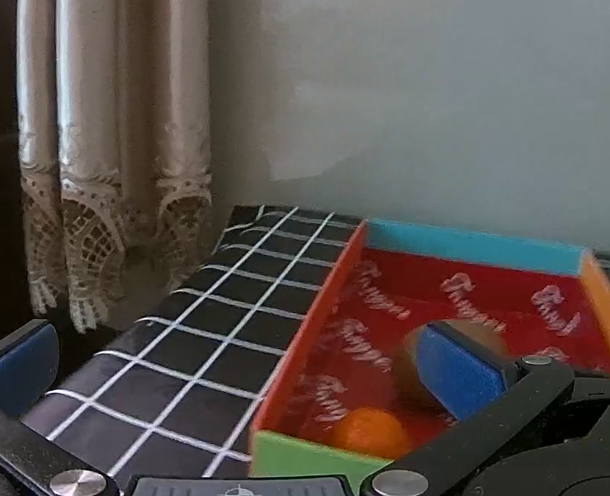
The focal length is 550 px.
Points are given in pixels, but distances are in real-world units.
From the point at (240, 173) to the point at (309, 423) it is 40.3 cm.
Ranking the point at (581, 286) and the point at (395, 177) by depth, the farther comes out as the point at (395, 177).
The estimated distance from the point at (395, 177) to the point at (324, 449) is 42.7 cm.
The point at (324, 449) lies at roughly 16.8 cm from the camera.
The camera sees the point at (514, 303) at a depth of 36.7 cm.
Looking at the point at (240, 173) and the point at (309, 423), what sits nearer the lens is the point at (309, 423).
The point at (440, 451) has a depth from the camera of 7.3 cm.
